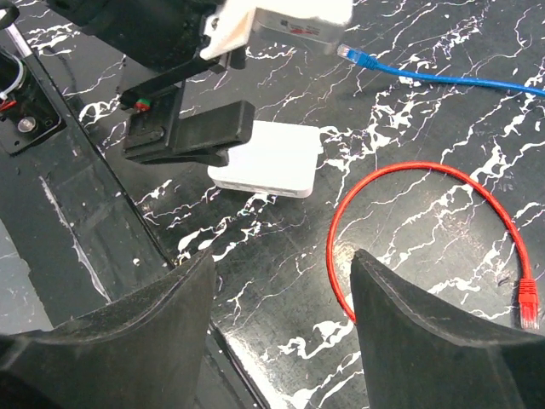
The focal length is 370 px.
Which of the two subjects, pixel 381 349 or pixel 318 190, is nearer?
pixel 381 349

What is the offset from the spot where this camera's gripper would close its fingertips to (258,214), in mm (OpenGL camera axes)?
(-12, 9, -219)

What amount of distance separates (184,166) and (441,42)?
1.054ft

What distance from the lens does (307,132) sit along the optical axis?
0.366 meters

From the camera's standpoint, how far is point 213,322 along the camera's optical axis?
338 mm

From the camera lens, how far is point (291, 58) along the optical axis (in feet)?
1.400

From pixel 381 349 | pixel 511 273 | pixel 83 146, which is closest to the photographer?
pixel 381 349

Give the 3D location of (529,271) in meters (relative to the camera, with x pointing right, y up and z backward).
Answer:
(0.229, -0.060, -0.317)

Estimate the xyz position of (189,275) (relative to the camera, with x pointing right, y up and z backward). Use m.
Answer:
(-0.025, -0.021, -0.111)

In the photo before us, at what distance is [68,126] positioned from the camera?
431 mm

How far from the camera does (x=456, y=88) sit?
0.391 meters

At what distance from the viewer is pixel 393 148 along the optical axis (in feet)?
1.232

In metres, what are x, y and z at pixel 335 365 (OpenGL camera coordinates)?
(0.055, -0.140, -0.315)

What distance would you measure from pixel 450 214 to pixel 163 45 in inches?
11.37

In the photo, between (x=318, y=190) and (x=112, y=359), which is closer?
(x=112, y=359)

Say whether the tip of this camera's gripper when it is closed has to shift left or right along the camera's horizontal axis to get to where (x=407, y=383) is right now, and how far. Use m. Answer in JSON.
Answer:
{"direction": "right", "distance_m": 0.031}

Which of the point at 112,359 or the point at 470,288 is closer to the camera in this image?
the point at 112,359

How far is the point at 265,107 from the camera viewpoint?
40.8 centimetres

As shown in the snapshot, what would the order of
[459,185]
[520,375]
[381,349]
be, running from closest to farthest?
1. [520,375]
2. [381,349]
3. [459,185]

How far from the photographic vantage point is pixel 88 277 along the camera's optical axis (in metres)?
0.364

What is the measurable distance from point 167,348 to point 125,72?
195mm

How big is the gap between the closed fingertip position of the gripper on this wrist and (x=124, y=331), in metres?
0.084

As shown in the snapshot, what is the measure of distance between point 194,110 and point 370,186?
211mm

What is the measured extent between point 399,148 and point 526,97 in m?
0.150

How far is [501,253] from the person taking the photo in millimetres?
330

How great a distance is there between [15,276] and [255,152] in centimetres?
26.8

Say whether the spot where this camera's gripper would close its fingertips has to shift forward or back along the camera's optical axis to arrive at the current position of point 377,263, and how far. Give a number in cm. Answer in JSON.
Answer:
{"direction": "back", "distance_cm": 2.7}
